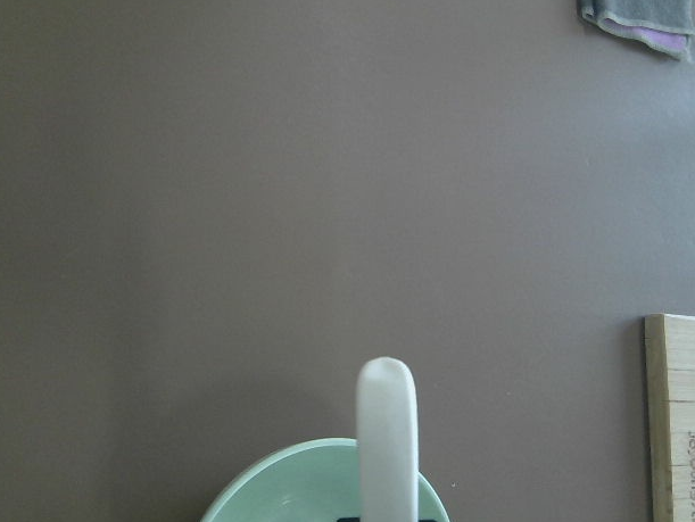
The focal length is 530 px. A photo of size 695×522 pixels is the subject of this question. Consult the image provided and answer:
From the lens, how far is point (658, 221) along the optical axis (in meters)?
0.42

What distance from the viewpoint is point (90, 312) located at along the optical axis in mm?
268

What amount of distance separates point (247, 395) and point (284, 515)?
0.07m

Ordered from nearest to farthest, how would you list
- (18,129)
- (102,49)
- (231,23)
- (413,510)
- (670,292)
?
(413,510) → (18,129) → (102,49) → (231,23) → (670,292)

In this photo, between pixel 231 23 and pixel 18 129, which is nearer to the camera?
pixel 18 129

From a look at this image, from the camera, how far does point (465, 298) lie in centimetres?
34.7

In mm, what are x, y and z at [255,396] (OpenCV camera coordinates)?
(-51, 74, 290)

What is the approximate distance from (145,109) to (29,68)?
0.06 m

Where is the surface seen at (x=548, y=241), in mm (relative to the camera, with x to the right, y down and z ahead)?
(144, -14, 379)

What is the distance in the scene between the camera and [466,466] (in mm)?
329

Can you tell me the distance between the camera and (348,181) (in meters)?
0.33

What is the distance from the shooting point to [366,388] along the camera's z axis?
0.14 meters

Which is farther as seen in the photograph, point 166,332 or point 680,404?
point 680,404

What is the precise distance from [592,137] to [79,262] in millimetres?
367

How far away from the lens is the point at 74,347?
263mm

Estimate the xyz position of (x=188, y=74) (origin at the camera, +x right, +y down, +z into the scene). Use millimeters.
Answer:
(-91, -107, 304)

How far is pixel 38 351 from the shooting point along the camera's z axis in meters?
0.26

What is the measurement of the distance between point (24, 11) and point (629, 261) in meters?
0.43

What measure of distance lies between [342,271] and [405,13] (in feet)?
0.61

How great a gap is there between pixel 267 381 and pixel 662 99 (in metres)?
0.40

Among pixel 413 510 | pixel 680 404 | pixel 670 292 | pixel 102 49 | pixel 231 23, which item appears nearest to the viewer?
pixel 413 510

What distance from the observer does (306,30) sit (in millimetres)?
335

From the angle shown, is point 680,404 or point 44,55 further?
point 680,404
